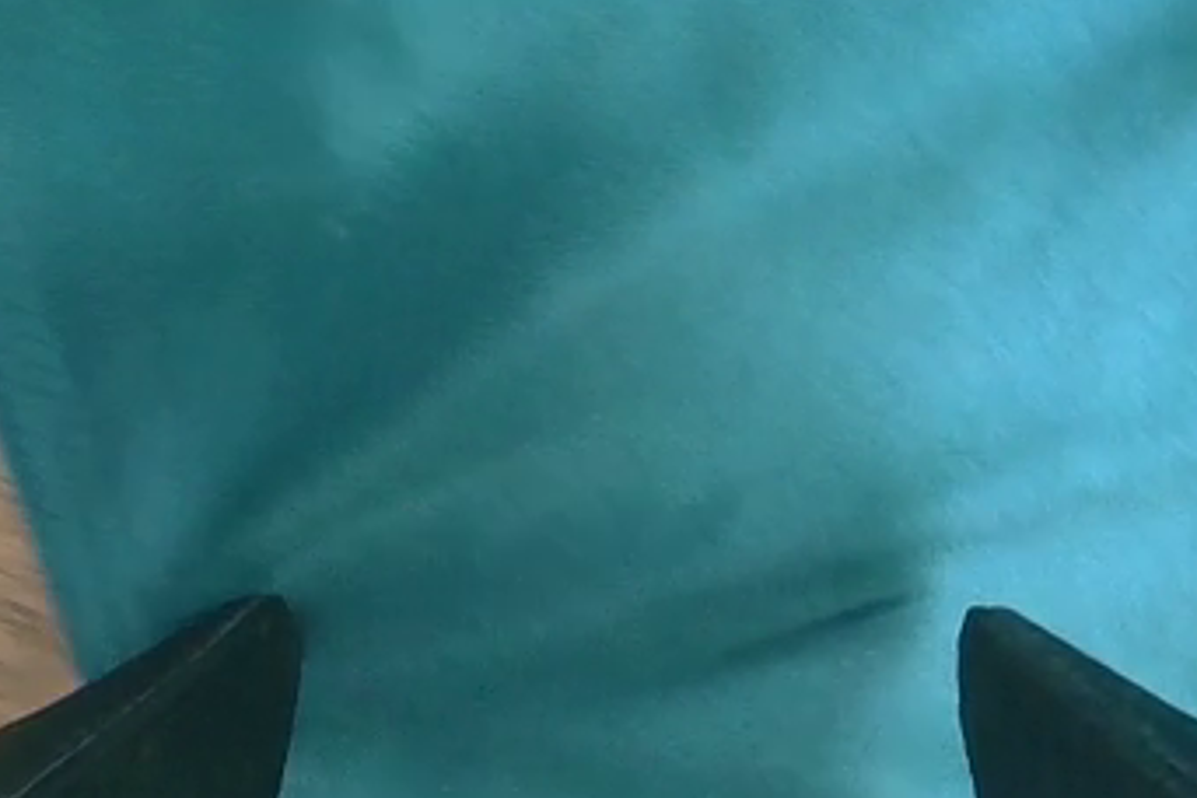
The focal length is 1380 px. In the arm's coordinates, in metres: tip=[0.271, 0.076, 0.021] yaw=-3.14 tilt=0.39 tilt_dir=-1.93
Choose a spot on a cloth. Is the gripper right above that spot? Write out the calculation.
Cloth: at (642, 166)
Where the gripper would land: (614, 600)
Gap right in the picture ≈ 0.002 m
Gap up in the picture ≈ 0.050 m
Picture right, in the arm's axes = (cos(yaw), sin(yaw)) = (cos(-3.14), sin(-3.14)) = (-1.000, -0.002)
Picture up, in the arm's axes = (-sin(yaw), cos(yaw)) = (0.002, -1.000)
Move = gap right · picture right + gap up · picture up = 0.002 · (-1.000, -0.002) + 0.050 · (0.002, -1.000) = (-0.002, -0.050) m
Target = tip + move = (0.271, 0.076) + (-0.002, -0.050) = (0.269, 0.026) m
Length of the move = √((-0.002)² + (-0.050)²) = 0.050 m
Lined up (within 0.02 m)? 0.050 ≥ 0.02, so no
